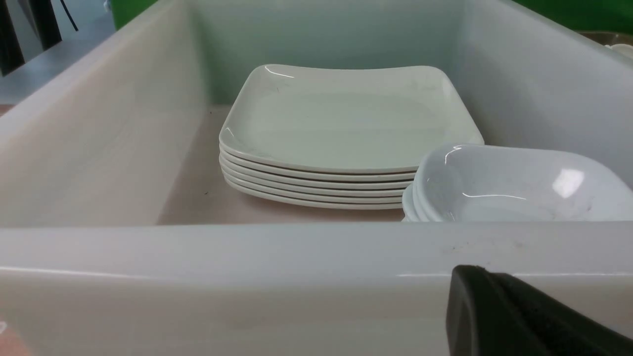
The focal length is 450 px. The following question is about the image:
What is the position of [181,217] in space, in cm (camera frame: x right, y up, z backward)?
(-11.5, -2.9, -37.4)

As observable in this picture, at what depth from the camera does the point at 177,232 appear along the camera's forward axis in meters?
0.153

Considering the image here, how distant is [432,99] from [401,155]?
12.1cm

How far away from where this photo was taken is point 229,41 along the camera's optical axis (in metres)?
0.574

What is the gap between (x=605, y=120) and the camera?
0.315 meters

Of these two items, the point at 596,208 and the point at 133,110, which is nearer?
the point at 596,208

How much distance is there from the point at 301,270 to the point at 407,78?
1.420 feet

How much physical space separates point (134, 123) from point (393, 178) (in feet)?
0.685

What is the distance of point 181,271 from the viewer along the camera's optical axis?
0.141 meters

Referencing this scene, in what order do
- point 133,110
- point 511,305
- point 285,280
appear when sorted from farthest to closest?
point 133,110 > point 285,280 > point 511,305

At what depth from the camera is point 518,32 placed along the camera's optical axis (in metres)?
0.438

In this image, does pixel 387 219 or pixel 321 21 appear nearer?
pixel 387 219

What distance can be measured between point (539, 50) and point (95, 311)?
0.402 m

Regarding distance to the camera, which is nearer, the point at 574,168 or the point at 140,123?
the point at 574,168

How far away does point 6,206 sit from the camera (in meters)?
0.209

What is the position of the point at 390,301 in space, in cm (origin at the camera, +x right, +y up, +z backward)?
(2.3, -3.8, -14.2)

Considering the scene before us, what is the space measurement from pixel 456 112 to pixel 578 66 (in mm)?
128

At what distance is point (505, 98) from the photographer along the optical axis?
45.1 cm

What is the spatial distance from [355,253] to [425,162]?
0.446 feet

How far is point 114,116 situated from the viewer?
0.319 m

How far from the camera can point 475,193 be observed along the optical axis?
0.283 meters

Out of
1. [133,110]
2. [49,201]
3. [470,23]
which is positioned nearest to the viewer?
[49,201]

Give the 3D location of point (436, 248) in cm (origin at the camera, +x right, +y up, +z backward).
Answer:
(3.8, -2.1, -14.5)
